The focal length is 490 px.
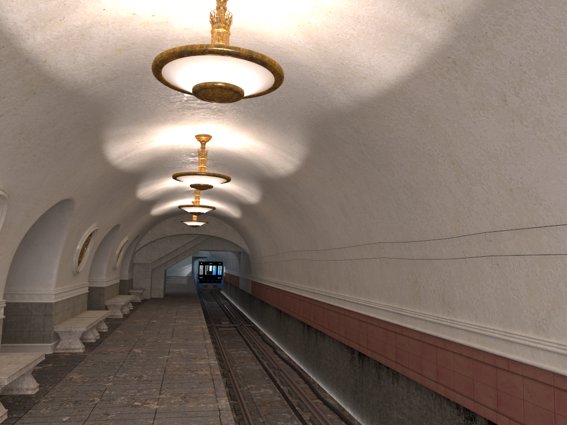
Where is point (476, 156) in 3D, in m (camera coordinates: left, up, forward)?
(-1.75, 0.51, 4.45)

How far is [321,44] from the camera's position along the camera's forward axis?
4.58 meters

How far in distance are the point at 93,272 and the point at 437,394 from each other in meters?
12.1

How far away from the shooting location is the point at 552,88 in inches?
130

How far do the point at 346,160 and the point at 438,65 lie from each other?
9.81 ft

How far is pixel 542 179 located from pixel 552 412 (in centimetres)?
197

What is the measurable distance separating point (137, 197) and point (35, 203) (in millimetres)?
5966

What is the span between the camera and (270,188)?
11.3m

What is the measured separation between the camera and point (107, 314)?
1225cm

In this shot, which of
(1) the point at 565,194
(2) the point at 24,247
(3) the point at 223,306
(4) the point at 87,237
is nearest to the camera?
(1) the point at 565,194

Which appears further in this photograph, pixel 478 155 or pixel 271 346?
pixel 271 346

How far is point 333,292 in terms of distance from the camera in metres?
10.4

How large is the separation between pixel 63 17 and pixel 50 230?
21.2 ft

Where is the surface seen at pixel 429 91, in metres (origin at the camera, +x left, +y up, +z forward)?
(-1.29, 1.07, 4.34)

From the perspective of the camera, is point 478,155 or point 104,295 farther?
point 104,295

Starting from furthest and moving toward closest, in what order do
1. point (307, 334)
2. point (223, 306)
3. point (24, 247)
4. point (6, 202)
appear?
point (223, 306) → point (307, 334) → point (24, 247) → point (6, 202)

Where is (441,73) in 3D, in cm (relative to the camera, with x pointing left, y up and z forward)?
(-130, 115, 404)

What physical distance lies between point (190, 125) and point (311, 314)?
20.3 ft

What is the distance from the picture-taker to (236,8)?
4.24 m

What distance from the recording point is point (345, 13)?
3984mm

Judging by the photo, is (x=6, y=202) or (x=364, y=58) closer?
(x=364, y=58)

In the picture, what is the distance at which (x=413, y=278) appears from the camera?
661cm

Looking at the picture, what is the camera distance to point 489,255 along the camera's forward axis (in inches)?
189
